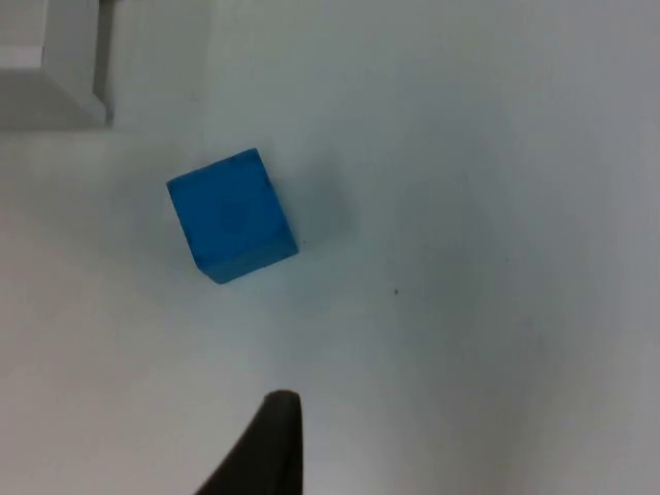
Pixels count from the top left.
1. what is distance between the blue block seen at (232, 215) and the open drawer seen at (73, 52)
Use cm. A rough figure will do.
Estimated: 14 cm.
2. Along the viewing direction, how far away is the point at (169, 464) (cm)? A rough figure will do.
About 34 cm from the camera.
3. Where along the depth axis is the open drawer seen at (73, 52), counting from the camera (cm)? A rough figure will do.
Roughly 35 cm.
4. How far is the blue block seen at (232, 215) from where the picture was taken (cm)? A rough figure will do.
It's roughly 31 cm from the lens.
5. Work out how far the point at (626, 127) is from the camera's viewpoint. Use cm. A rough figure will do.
About 37 cm from the camera.
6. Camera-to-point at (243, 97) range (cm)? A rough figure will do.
It's 38 cm away.
